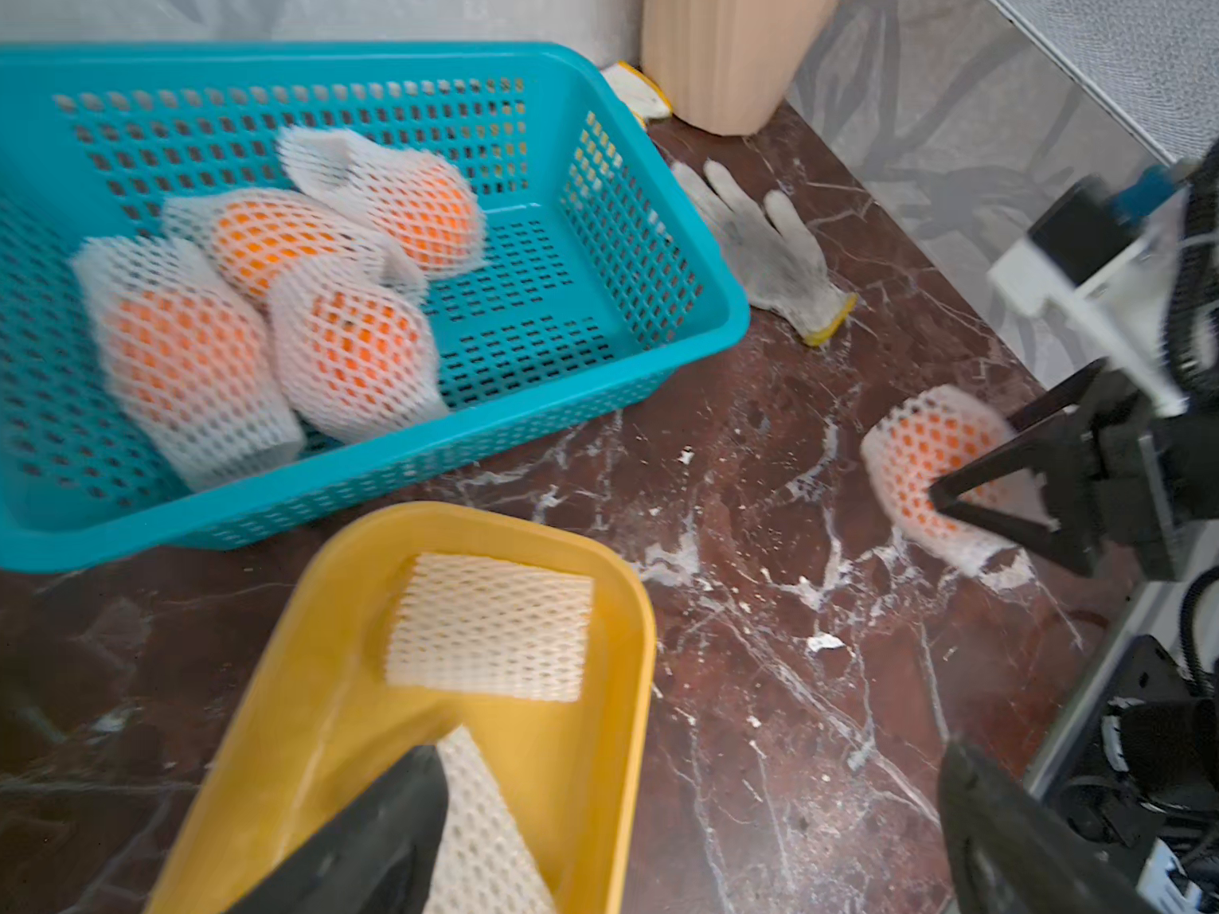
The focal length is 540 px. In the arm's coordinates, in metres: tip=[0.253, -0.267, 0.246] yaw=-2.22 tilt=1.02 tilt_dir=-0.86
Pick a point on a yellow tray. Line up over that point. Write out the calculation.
Yellow tray: at (300, 696)
Going straight down, the gripper lands at: (554, 786)
Gap right in the image: about -0.120 m
Gap up in the image: about 0.034 m
Image right, in the arm's axes = (cos(yaw), sin(yaw)) = (cos(-2.22), sin(-2.22)) = (-0.605, -0.797)
Image up, in the arm's axes = (-sin(yaw), cos(yaw)) = (0.797, -0.605)
Move = gap right * image right + gap up * image up = -0.120 * (-0.605, -0.797) + 0.034 * (0.797, -0.605) = (0.100, 0.075) m
Target = tip + move = (0.253, -0.267) + (0.100, 0.075) = (0.353, -0.192) m
Length of the move = sqrt(0.100^2 + 0.075^2) = 0.125 m
Already lined up (within 0.02 m)? 0.125 >= 0.02, so no
